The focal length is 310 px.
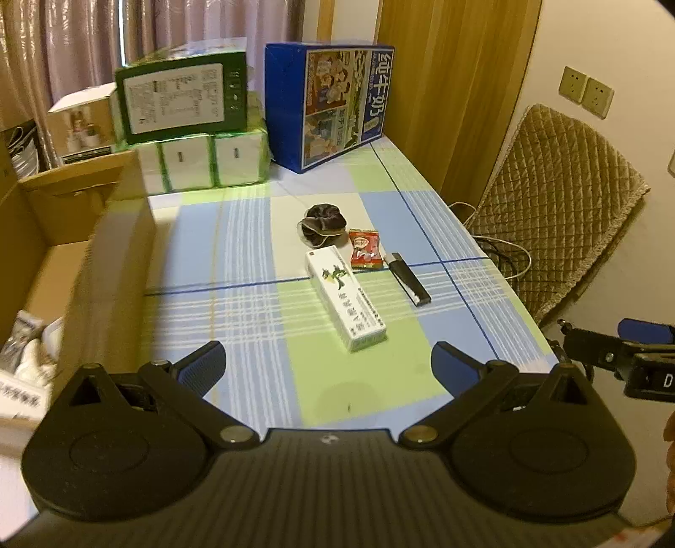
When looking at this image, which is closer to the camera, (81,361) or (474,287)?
(81,361)

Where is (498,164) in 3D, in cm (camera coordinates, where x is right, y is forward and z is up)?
(55.9, 89.7, 34.3)

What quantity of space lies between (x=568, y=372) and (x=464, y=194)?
3.486 ft

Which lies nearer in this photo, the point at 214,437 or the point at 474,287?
the point at 214,437

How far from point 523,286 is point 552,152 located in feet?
1.295

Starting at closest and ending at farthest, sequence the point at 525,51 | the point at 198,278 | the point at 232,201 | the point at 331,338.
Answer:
the point at 331,338 < the point at 198,278 < the point at 232,201 < the point at 525,51

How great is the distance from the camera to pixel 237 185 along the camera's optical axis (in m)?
0.512

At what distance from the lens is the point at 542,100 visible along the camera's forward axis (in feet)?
2.229

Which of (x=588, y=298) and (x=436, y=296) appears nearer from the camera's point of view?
(x=436, y=296)

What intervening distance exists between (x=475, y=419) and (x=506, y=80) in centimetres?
101.5

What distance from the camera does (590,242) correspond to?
22.32 inches

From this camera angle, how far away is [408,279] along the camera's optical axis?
0.386 metres

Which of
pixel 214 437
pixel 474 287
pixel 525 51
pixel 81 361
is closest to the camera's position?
pixel 214 437

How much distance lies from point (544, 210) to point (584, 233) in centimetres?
15.1

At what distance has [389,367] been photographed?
308 mm

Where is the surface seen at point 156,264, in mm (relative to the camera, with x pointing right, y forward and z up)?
(-229, 373, 4)

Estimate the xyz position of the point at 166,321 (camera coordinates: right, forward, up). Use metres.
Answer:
(-0.183, 0.318, -0.060)

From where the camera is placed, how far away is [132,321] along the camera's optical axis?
0.926 ft

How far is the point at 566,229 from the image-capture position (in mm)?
638

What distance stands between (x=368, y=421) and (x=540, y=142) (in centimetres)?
84.4

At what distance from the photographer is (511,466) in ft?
0.145

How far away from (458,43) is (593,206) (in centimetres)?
53.1

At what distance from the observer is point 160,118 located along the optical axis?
0.393 metres
